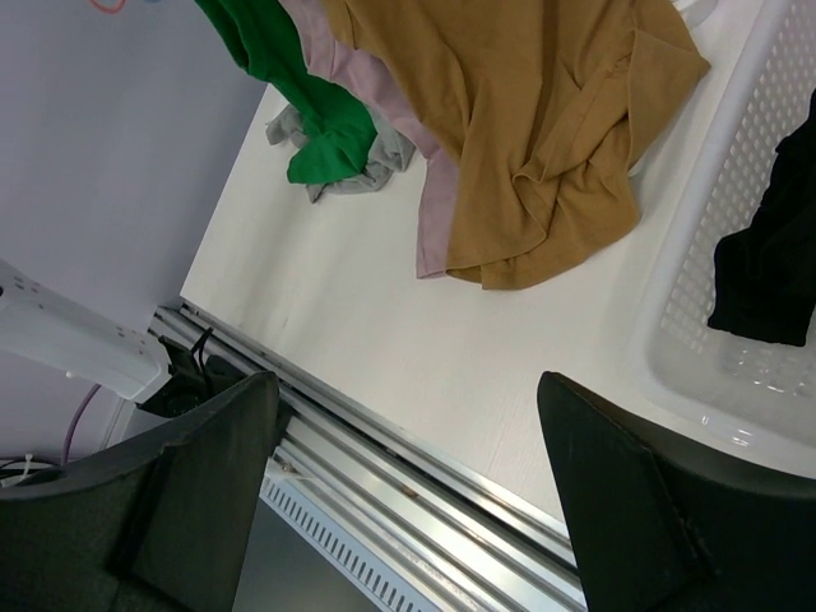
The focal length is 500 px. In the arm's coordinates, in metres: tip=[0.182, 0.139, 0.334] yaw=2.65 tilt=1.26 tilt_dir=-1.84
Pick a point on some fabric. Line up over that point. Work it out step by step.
Fabric: at (763, 262)
Spot straight below the gripper: (634, 437)
Gap right in the image ≈ 0.109 m
Gap up in the image ≈ 0.106 m
Image right, in the arm's axes = (cos(yaw), sin(yaw)) = (cos(2.65), sin(2.65)) = (-0.882, 0.472)
Image up, in the arm's axes = (-sin(yaw), cos(yaw)) = (-0.472, -0.882)
Move = gap right × image right + gap up × image up = 0.109 × (-0.882, 0.472) + 0.106 × (-0.472, -0.882) = (-0.146, -0.042) m
Goal = tip + move = (0.182, 0.139) + (-0.146, -0.042) = (0.036, 0.097) m
Distance to move = √((-0.146)² + (-0.042)²) = 0.152 m
Already lined up (within 0.02 m)? 0.152 ≥ 0.02, so no
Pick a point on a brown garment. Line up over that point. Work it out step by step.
Brown garment: at (545, 94)
Spot straight below the gripper: (634, 437)
Gap right in the image ≈ -0.027 m
Gap up in the image ≈ 0.320 m
Image right, in the arm's axes = (cos(yaw), sin(yaw)) = (cos(2.65), sin(2.65)) = (-0.882, 0.472)
Image up, in the arm's axes = (-sin(yaw), cos(yaw)) = (-0.472, -0.882)
Move = gap right × image right + gap up × image up = -0.027 × (-0.882, 0.472) + 0.320 × (-0.472, -0.882) = (-0.127, -0.295) m
Goal = tip + move = (0.182, 0.139) + (-0.127, -0.295) = (0.055, -0.156) m
Distance to move = √((-0.127)² + (-0.295)²) = 0.321 m
Already lined up (within 0.02 m)? 0.321 ≥ 0.02, so no
